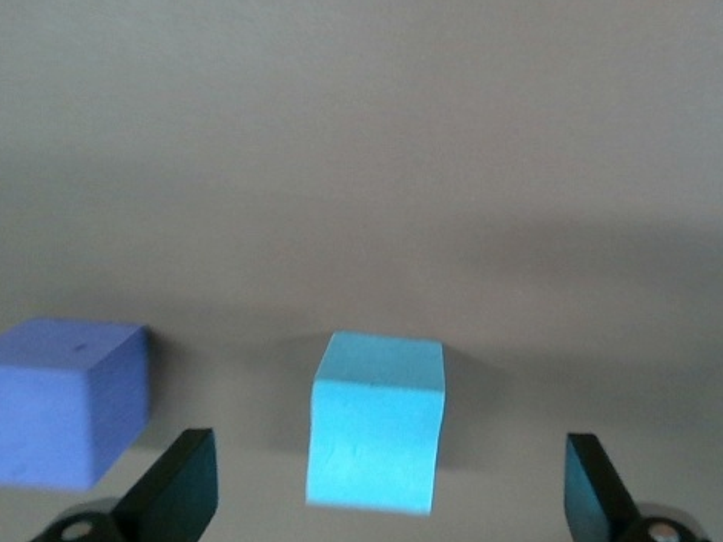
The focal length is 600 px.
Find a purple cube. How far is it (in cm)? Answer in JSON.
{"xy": [48, 398], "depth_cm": 26.7}
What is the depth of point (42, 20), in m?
0.290
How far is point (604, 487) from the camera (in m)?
0.120
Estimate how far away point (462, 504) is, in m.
0.345
